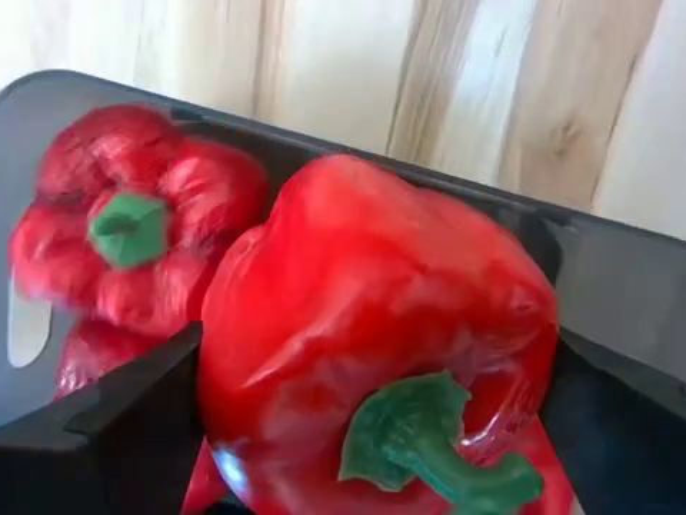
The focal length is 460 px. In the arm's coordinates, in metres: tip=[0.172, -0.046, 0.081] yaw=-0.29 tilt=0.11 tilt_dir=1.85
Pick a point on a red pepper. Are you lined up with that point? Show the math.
Red pepper: pixel (386, 356)
Where the gripper would land: (374, 342)
Error right in the picture ≈ 0.002 m
Error up in the picture ≈ 0.012 m, ignoring height (the point only appears below the landing spot because of the viewpoint)
Picture right, in the arm's axes = (cos(yaw), sin(yaw)) = (cos(-0.29), sin(-0.29)) = (0.958, -0.286)
Picture up, in the arm's axes = (-sin(yaw), cos(yaw)) = (0.286, 0.958)
Move = error right × picture right + error up × picture up = 0.002 × (0.958, -0.286) + 0.012 × (0.286, 0.958) = (0.005, 0.011) m
Target = tip + move = (0.172, -0.046) + (0.005, 0.011) = (0.177, -0.035) m
Distance to move = √(0.005² + 0.011²) = 0.012 m
Lined up (within 0.02 m)? 0.012 < 0.02, so yes
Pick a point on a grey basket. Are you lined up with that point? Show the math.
Grey basket: pixel (56, 99)
Where the gripper would land: (374, 342)
Error right in the picture ≈ -0.131 m
Error up in the picture ≈ 0.063 m
Picture right, in the arm's axes = (cos(yaw), sin(yaw)) = (cos(-0.29), sin(-0.29)) = (0.958, -0.286)
Picture up, in the arm's axes = (-sin(yaw), cos(yaw)) = (0.286, 0.958)
Move = error right × picture right + error up × picture up = -0.131 × (0.958, -0.286) + 0.063 × (0.286, 0.958) = (-0.107, 0.098) m
Target = tip + move = (0.172, -0.046) + (-0.107, 0.098) = (0.065, 0.052) m
Distance to move = √((-0.107)² + 0.098²) = 0.145 m
Lined up (within 0.02 m)? 0.145 ≥ 0.02, so no
